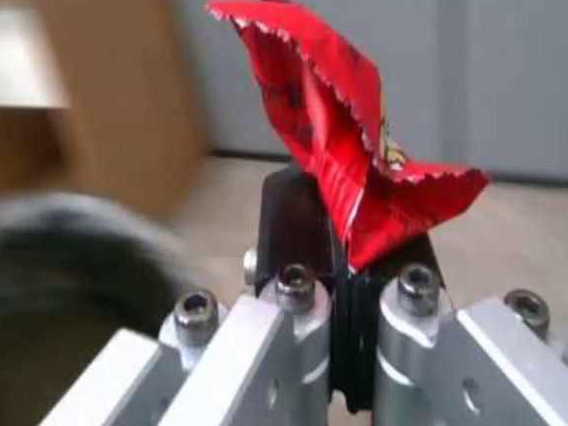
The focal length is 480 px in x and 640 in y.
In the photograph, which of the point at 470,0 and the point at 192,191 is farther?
the point at 192,191

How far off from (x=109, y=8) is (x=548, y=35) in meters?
0.739

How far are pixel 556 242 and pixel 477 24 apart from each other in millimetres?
298

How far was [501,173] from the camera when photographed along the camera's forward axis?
912 millimetres

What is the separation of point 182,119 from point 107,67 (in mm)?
218

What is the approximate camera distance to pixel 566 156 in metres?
0.845

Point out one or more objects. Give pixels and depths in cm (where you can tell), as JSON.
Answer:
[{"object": "nightstand", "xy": [66, 56], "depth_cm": 76.9}, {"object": "red wrapper", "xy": [345, 114]}]

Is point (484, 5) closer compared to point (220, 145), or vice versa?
point (484, 5)

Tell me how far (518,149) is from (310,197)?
33.96 inches

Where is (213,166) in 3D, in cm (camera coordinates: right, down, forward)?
(-16.9, -8.6, 114.4)

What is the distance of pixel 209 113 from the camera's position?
1.129 metres

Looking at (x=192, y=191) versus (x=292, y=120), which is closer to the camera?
(x=292, y=120)

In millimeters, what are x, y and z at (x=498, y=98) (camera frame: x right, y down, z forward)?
(379, -152, 839)

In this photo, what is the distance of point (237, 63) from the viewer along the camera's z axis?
1.031m

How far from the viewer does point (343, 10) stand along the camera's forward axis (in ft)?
2.857

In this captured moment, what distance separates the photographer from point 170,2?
97.6 cm

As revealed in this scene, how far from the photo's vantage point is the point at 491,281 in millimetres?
765

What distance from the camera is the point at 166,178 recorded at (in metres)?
1.011
